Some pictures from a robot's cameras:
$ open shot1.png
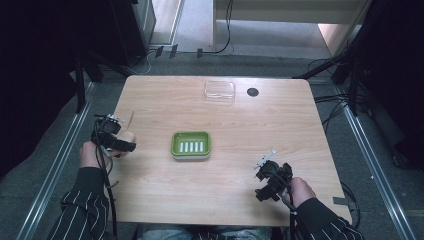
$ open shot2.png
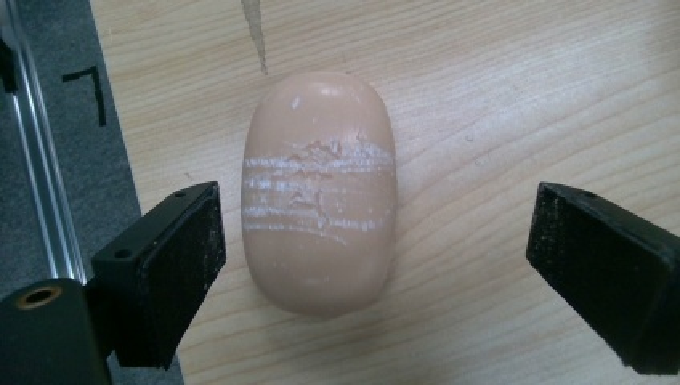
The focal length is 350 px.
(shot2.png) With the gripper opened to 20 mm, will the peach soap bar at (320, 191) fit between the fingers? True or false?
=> False
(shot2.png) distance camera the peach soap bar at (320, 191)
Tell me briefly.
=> About 119 mm from the camera.
